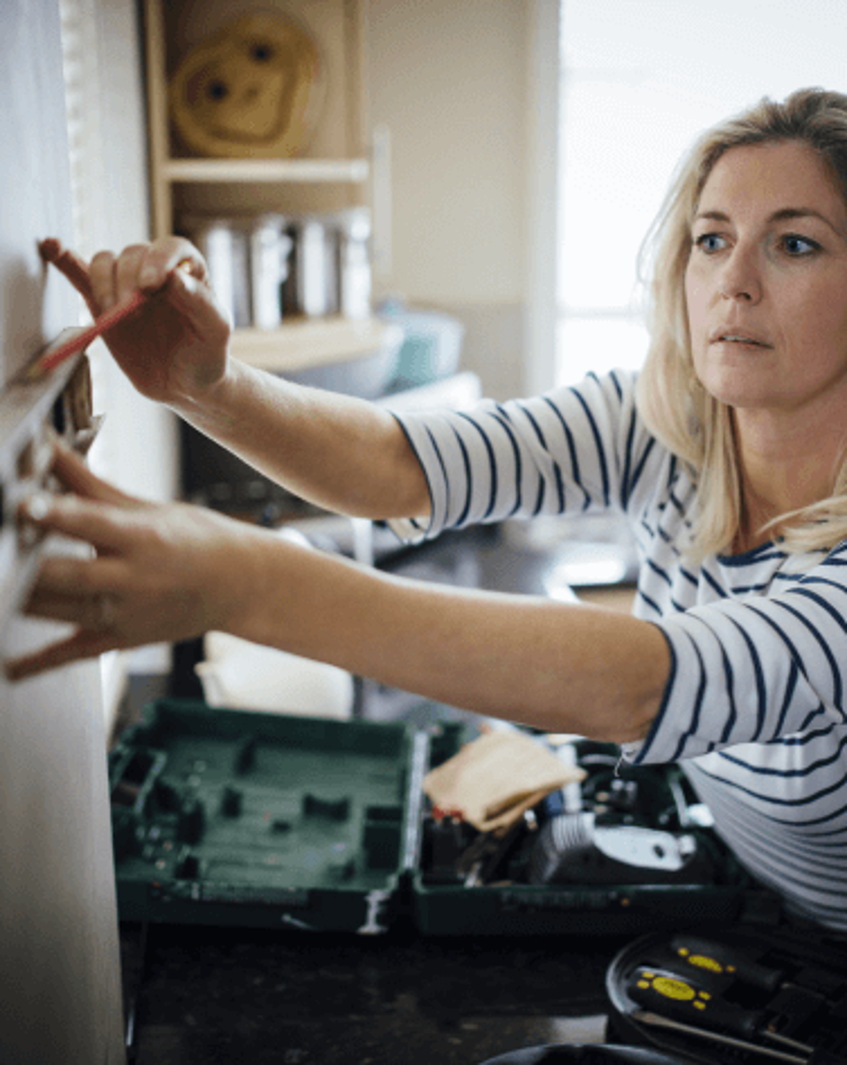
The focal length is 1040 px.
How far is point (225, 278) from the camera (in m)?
2.68
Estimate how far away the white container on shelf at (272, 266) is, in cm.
272.7
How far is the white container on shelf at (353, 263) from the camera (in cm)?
289.6
